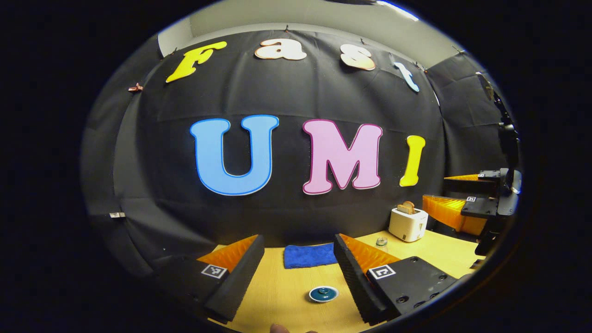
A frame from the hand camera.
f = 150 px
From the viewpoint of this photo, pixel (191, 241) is 49.8 centimetres away.
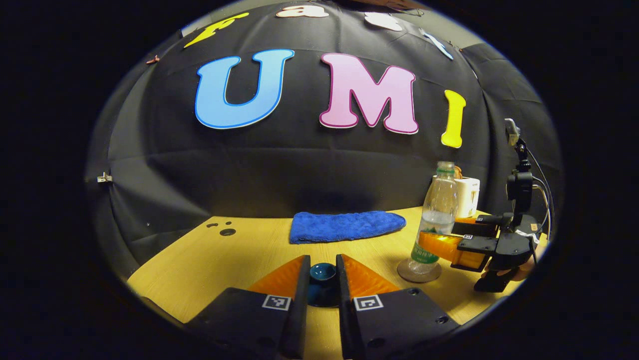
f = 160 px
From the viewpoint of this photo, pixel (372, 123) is 41.2 centimetres away.
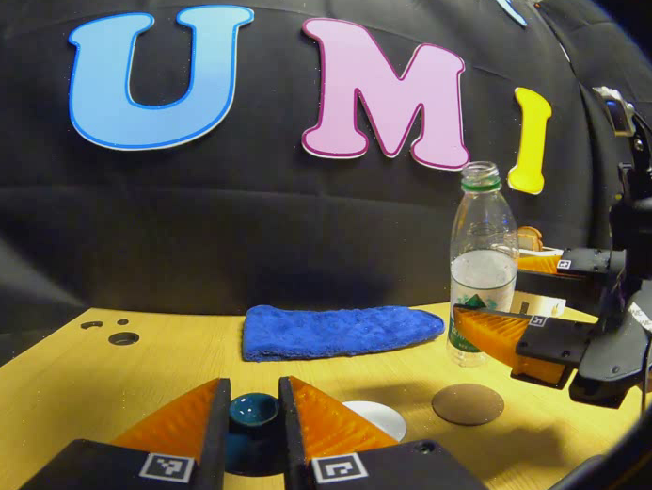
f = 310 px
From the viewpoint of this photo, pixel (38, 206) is 33.4 centimetres away.
